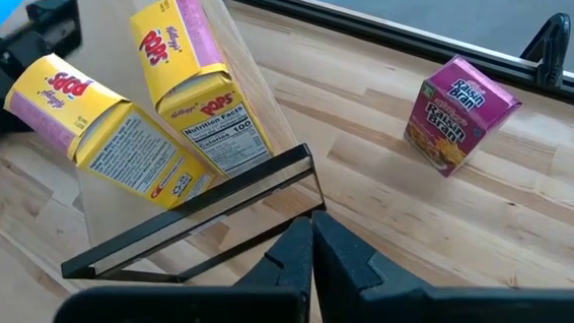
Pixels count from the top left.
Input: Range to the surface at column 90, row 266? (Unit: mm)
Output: 237
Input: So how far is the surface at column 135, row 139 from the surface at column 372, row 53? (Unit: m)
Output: 0.379
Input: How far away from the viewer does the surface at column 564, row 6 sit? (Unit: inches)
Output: 56.2
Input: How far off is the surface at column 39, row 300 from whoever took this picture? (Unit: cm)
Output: 42.0
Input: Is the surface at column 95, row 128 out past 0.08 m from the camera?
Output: Yes
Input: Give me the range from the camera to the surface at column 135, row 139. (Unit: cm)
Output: 17.6
